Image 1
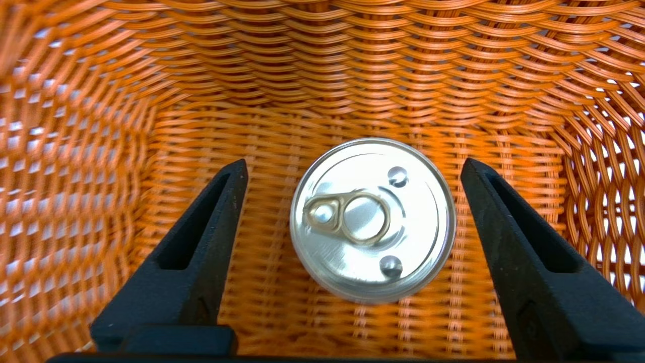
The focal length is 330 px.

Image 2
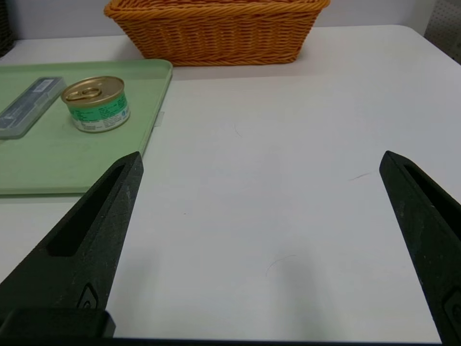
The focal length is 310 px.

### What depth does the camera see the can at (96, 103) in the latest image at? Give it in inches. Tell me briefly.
About 12.3 inches.

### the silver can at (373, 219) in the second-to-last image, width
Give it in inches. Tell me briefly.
2.7 inches

